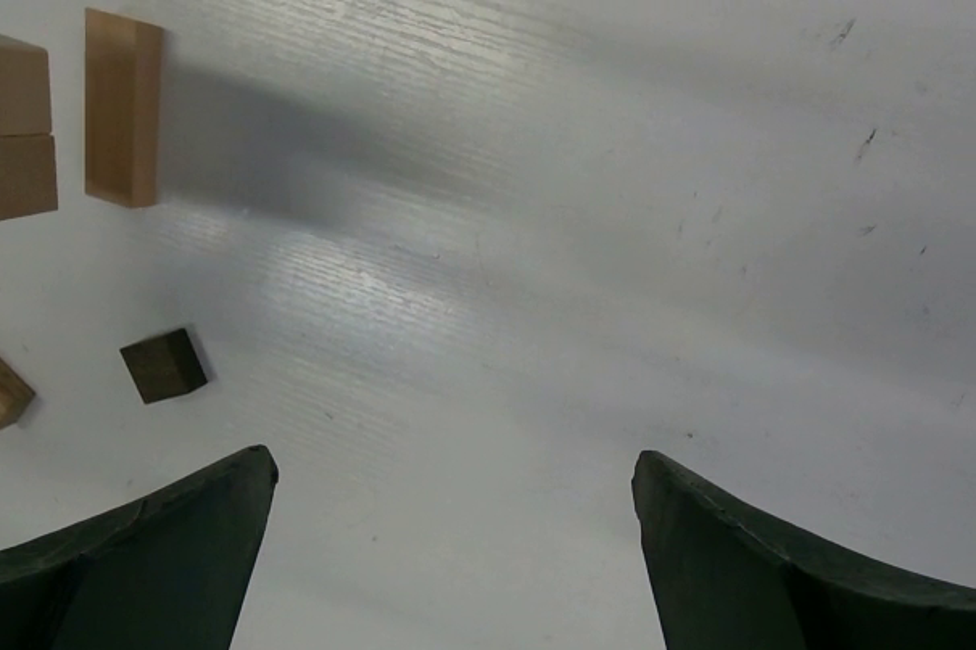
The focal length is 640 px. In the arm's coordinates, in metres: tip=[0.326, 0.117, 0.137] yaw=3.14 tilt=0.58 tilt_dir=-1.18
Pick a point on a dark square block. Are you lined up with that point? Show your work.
Dark square block: pixel (165, 369)
Going straight down, the gripper lands at: (539, 328)
Gap right in the picture ≈ -0.177 m
Gap up in the picture ≈ -0.026 m
Picture right, in the arm's axes = (cos(yaw), sin(yaw)) = (cos(3.14), sin(3.14)) = (-1.000, 0.002)
Picture up, in the arm's axes = (-sin(yaw), cos(yaw)) = (-0.002, -1.000)
Move = gap right · picture right + gap up · picture up = -0.177 · (-1.000, 0.002) + (-0.026) · (-0.002, -1.000) = (0.177, 0.026) m
New position = tip + move = (0.326, 0.117) + (0.177, 0.026) = (0.503, 0.143) m
Distance to move = √(0.177² + 0.026²) = 0.179 m
Lined up (within 0.02 m)? 0.179 ≥ 0.02, so no
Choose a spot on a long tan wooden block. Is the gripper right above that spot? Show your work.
Long tan wooden block: pixel (0, 177)
Going straight down, the gripper lands at: (539, 328)
Gap right in the picture ≈ -0.183 m
Gap up in the picture ≈ 0.063 m
Picture right, in the arm's axes = (cos(yaw), sin(yaw)) = (cos(3.14), sin(3.14)) = (-1.000, 0.002)
Picture up, in the arm's axes = (-sin(yaw), cos(yaw)) = (-0.002, -1.000)
Move = gap right · picture right + gap up · picture up = -0.183 · (-1.000, 0.002) + 0.063 · (-0.002, -1.000) = (0.183, -0.063) m
New position = tip + move = (0.326, 0.117) + (0.183, -0.063) = (0.509, 0.054) m
Distance to move = √(0.183² + (-0.063)²) = 0.194 m
Lined up (within 0.02 m)? 0.194 ≥ 0.02, so no
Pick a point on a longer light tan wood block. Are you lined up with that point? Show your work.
Longer light tan wood block: pixel (123, 47)
Going straight down, the gripper lands at: (539, 328)
Gap right in the picture ≈ -0.168 m
Gap up in the picture ≈ 0.111 m
Picture right, in the arm's axes = (cos(yaw), sin(yaw)) = (cos(3.14), sin(3.14)) = (-1.000, 0.002)
Picture up, in the arm's axes = (-sin(yaw), cos(yaw)) = (-0.002, -1.000)
Move = gap right · picture right + gap up · picture up = -0.168 · (-1.000, 0.002) + 0.111 · (-0.002, -1.000) = (0.168, -0.111) m
New position = tip + move = (0.326, 0.117) + (0.168, -0.111) = (0.494, 0.006) m
Distance to move = √(0.168² + (-0.111)²) = 0.201 m
Lined up (within 0.02 m)? 0.201 ≥ 0.02, so no
